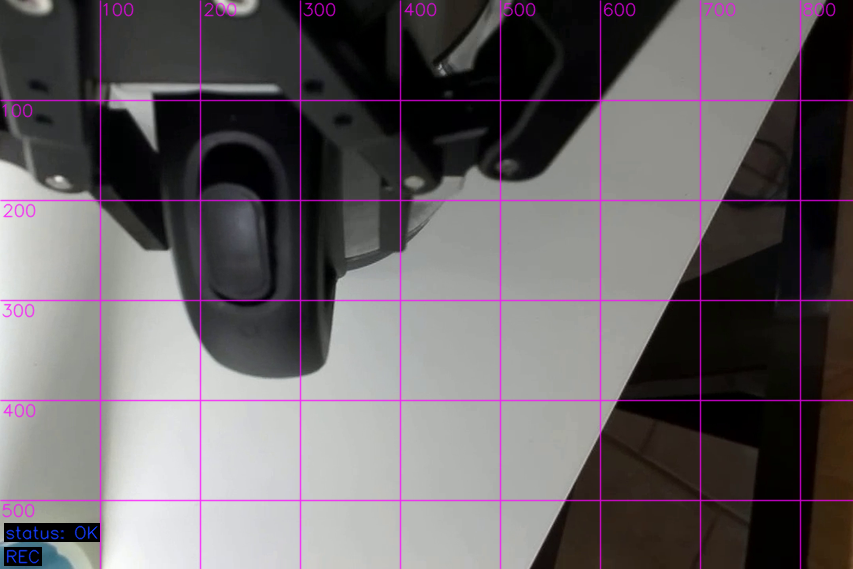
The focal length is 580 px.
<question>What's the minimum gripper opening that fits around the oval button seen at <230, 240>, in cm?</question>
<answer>around 1.7 cm</answer>
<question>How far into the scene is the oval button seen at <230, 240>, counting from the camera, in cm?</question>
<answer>around 14.4 cm</answer>
